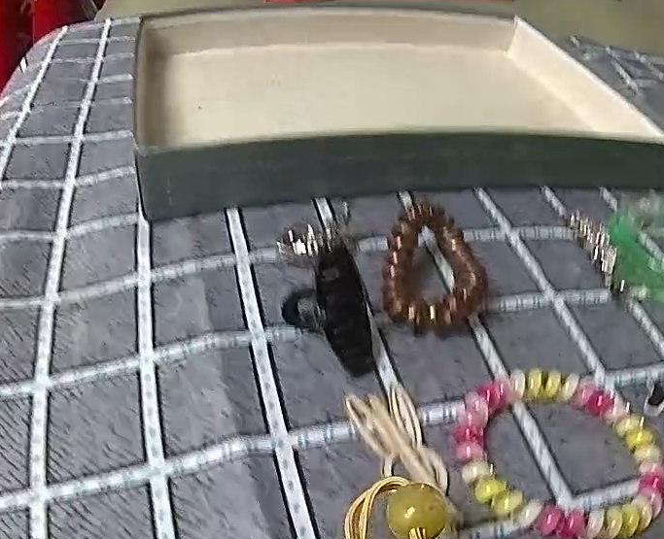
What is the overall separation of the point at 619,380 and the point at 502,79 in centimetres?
28.0

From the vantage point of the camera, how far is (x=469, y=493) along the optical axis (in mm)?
161

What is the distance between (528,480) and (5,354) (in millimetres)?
184

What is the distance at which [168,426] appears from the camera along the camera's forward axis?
17.5 cm

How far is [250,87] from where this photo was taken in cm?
35.4

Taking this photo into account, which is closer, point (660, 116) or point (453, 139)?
point (453, 139)

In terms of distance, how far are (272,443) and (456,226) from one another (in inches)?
5.37

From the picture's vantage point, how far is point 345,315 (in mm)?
193

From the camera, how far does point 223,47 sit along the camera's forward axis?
1.341ft

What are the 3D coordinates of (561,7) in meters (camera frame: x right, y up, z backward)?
(0.389, 0.502, -0.971)

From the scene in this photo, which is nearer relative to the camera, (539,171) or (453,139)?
(453,139)

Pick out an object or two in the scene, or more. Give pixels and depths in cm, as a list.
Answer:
- worktop [35,431]: 17.1 cm
- tray [404,169]: 27.0 cm

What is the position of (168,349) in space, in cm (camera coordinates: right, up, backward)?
(-5.6, -2.5, -19.9)

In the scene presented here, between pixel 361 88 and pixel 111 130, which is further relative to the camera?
pixel 361 88

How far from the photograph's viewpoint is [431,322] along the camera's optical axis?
0.682 ft

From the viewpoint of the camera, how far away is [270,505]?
156mm

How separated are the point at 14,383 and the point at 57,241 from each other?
0.254 ft

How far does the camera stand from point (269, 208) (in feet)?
0.859
